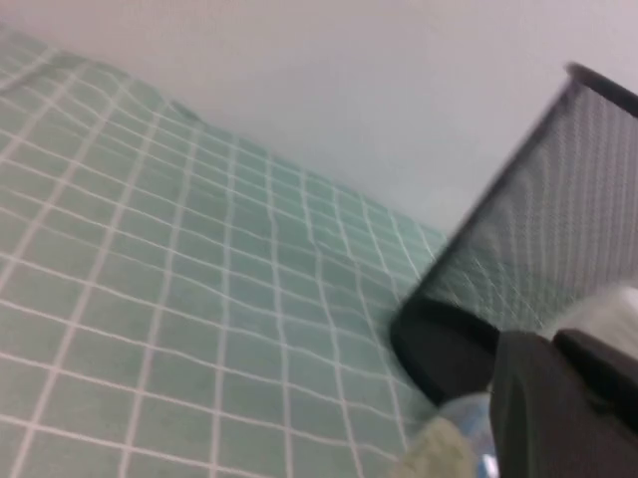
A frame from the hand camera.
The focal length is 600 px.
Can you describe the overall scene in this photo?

A cloth-covered surface takes up most of the view, with a plain pale background behind it. At the right are a dark mesh object and part of a black gripper, with a few pale, blurry items close to it.

Checking: how far is the point seen at column 528, row 239 from my camera right now?

0.448 metres

Tell me the depth offset from pixel column 583, row 129 to pixel column 423, row 40.

0.310 metres

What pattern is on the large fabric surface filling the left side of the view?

A grid of pale lines

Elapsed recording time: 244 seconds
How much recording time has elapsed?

244 seconds

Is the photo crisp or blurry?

Blurry

Is pixel column 272, row 344 farther from the camera than pixel column 106, row 428? Yes or no?

yes

